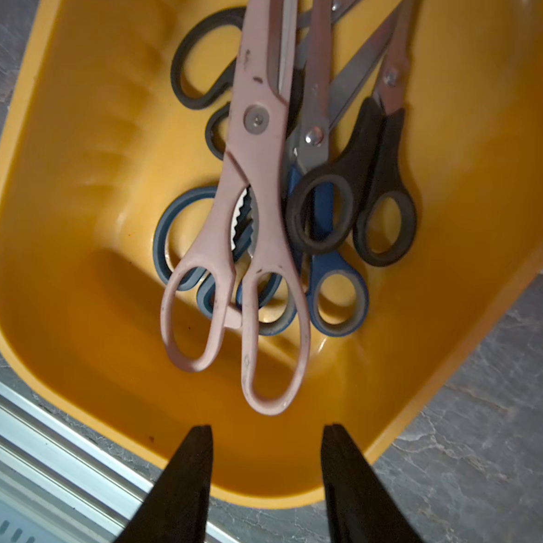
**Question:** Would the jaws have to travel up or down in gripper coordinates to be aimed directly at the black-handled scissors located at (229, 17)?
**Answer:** Up.

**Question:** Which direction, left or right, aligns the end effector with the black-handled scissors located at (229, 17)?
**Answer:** Left.

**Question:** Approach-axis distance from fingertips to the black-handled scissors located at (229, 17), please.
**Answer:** 0.107 m.

